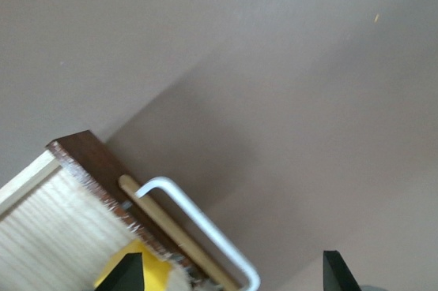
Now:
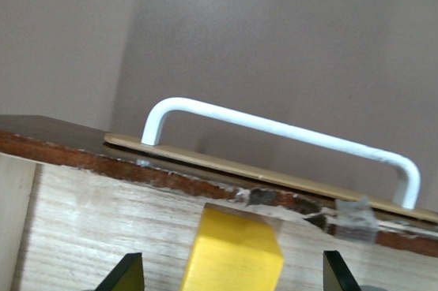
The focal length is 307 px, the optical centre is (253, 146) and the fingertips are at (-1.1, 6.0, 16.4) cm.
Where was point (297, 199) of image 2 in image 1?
[189, 268]
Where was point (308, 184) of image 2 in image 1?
[202, 260]
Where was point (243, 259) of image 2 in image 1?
[146, 278]
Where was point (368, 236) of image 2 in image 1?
out of view
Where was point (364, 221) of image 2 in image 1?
out of view
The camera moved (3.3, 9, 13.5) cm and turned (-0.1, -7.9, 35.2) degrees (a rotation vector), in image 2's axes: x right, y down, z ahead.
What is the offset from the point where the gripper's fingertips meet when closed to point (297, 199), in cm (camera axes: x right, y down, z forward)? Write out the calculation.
Match in image 1: (189, 268)
Lens distortion: small
Corrected for the turn = (189, 268) rotated by (0.1, 7.9, -35.2) degrees = (311, 269)
Shift in y = 269 - 199 = 70 px
Pixels from centre = 269 - 146 = 123 px
Depth = (focal length · move down - pixels from centre · move ahead) / shift = (307 · 9 - 123 · 13.5) / 70 = (2763 - 1660.5) / 70 = 1102.5 / 70 = 15.8 cm
Right of the camera = (x - centre x) · depth / focal length = (297 - 253) · 15.8 / 307 = 2.3 cm
Down from the camera = (y - centre y) · depth / focal length = (199 - 146) · 15.8 / 307 = 2.7 cm
Offset = (right, down, depth) - fingertips = (2.3, 2.7, 15.8) - (-1.1, 6.0, 16.4) = (3.4, -3.3, -0.6) cm
Is that point where the fingertips would close? no
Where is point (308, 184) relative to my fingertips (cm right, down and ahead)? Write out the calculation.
Match in image 1: (202, 260)
Lens distortion: small
Corrected for the turn = (202, 260) rotated by (0.1, 7.9, -35.2) degrees = (317, 256)
Shift in y = 256 - 184 = 72 px
Pixels from centre = 256 - 146 = 110 px
Depth = (focal length · move down - pixels from centre · move ahead) / shift = (307 · 9 - 110 · 13.5) / 72 = (2763 - 1485) / 72 = 1278 / 72 = 17.8 cm
Right of the camera = (x - centre x) · depth / focal length = (308 - 253) · 17.8 / 307 = 3.2 cm
Down from the camera = (y - centre y) · depth / focal length = (184 - 146) · 17.8 / 307 = 2.2 cm
Offset = (right, down, depth) - fingertips = (3.2, 2.2, 17.8) - (-1.1, 6.0, 16.4) = (4.3, -3.8, 1.4) cm
Is that point where the fingertips would close? no
